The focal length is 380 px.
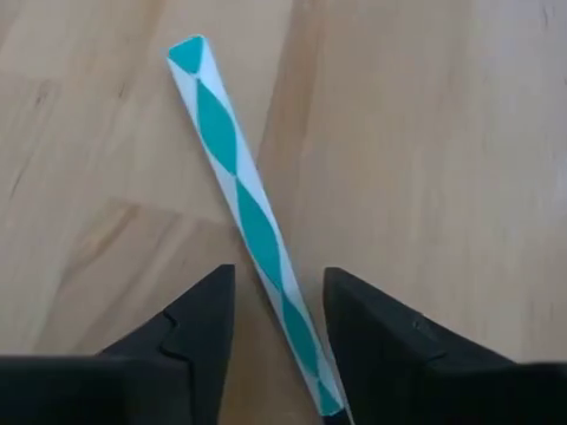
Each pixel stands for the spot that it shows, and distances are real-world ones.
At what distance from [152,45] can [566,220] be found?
155mm

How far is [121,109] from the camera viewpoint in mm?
119

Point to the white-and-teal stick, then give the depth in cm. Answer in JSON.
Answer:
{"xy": [246, 213], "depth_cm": 11.4}

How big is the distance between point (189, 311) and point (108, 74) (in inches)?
3.54

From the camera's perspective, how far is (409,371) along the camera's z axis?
0.207 feet

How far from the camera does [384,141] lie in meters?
0.135

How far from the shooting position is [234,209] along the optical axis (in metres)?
0.114

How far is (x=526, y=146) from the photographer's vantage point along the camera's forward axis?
0.147 m

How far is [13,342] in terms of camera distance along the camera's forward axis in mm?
93

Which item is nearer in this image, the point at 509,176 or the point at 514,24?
the point at 509,176

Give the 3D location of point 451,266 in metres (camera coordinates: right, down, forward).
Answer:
(0.053, 0.017, 0.126)

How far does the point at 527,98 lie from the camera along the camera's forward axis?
0.507 ft

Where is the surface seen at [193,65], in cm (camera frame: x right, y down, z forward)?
(-2.9, -4.7, 12.2)

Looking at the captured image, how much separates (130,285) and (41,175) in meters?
0.043

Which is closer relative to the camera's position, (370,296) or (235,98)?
(370,296)

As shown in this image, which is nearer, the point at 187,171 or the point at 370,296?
the point at 370,296

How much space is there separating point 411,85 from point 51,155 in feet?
0.412

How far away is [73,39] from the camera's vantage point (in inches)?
4.86
